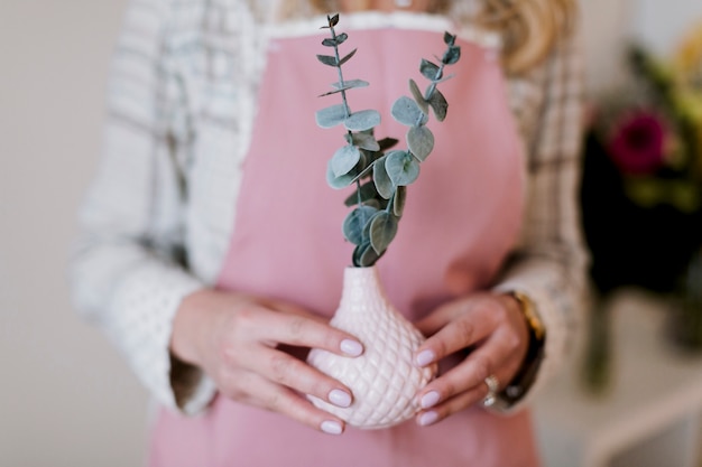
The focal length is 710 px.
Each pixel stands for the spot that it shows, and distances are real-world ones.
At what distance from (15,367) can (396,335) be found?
0.64 m

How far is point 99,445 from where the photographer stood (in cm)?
103

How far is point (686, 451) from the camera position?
1515mm

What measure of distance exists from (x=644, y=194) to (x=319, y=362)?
1.11m

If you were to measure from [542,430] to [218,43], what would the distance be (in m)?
1.00

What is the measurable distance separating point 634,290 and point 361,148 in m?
1.44

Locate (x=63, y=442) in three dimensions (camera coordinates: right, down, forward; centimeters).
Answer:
(-40, 29, 98)

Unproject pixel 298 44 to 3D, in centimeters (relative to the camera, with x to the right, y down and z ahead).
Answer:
(-5, -17, 65)

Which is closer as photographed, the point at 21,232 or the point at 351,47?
the point at 351,47

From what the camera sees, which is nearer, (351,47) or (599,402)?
(351,47)

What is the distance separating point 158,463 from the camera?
2.45ft

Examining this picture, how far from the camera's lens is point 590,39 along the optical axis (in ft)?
5.48

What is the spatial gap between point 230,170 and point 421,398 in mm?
291

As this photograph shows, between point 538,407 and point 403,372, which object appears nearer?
point 403,372

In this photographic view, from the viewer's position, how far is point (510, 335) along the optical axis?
617 millimetres

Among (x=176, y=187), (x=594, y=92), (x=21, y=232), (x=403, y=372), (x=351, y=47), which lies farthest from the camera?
(x=594, y=92)

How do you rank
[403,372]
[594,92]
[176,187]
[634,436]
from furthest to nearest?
[594,92], [634,436], [176,187], [403,372]

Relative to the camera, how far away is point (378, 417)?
0.50m

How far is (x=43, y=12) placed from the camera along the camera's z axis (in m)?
0.90

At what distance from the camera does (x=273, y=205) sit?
0.63 meters

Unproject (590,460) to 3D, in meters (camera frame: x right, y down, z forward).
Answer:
(0.43, 0.41, 1.27)

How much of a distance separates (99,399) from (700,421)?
1.22m

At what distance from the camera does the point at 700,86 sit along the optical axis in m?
1.61
